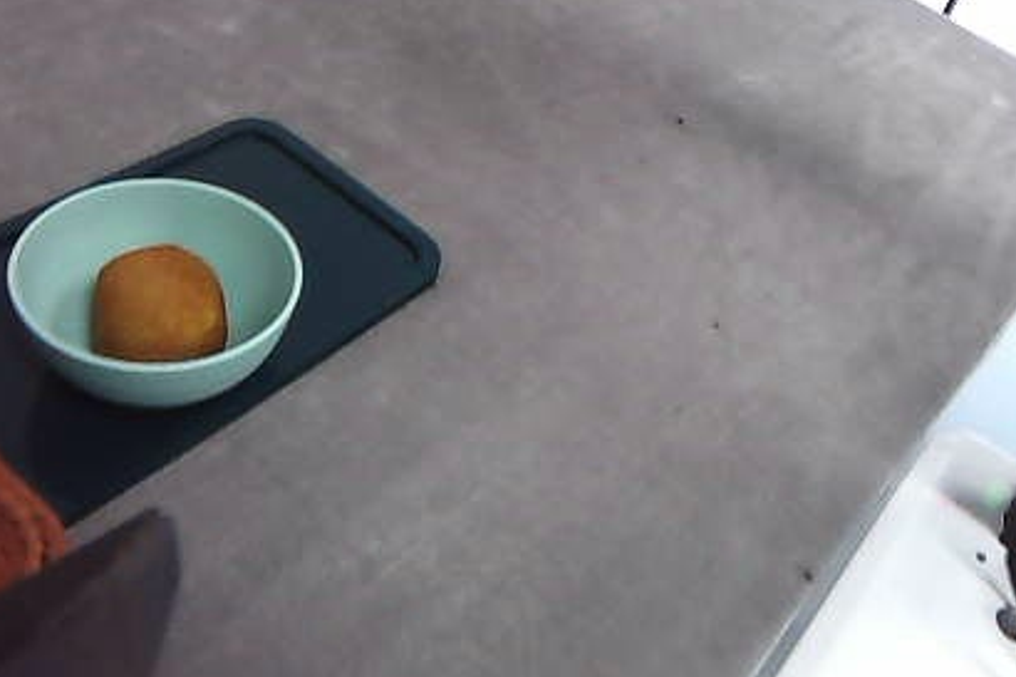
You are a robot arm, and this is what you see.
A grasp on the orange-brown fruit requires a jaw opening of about 5.7 centimeters.
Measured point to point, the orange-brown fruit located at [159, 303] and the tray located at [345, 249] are 13.0 centimeters apart.
